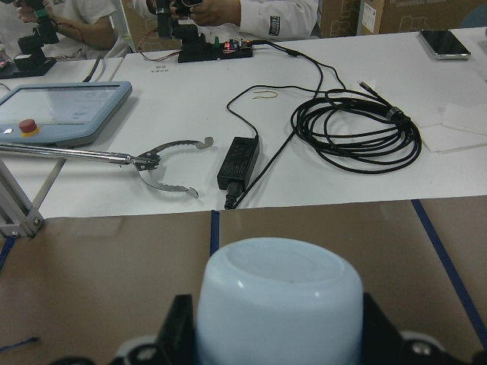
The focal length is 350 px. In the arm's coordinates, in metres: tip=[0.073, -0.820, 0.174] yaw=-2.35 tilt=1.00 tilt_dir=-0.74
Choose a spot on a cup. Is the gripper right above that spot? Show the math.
Cup: pixel (281, 298)
Where the gripper would land: (271, 309)
Error right in the picture ≈ 0.004 m
Error up in the picture ≈ -0.020 m, ignoring height (the point only appears above the landing spot because of the viewpoint)
Picture right, in the arm's axes = (cos(yaw), sin(yaw)) = (cos(-2.35), sin(-2.35)) = (-0.703, -0.711)
Picture up, in the arm's axes = (-sin(yaw), cos(yaw)) = (0.711, -0.703)
Move = error right · picture right + error up · picture up = 0.004 · (-0.703, -0.711) + (-0.020) · (0.711, -0.703) = (-0.017, 0.011) m
New position = tip + move = (0.073, -0.820) + (-0.017, 0.011) = (0.056, -0.809) m
Length of the move = √((-0.017)² + 0.011²) = 0.02025 m
Lined up (within 0.02 m)? 0.02025 ≥ 0.02, so no
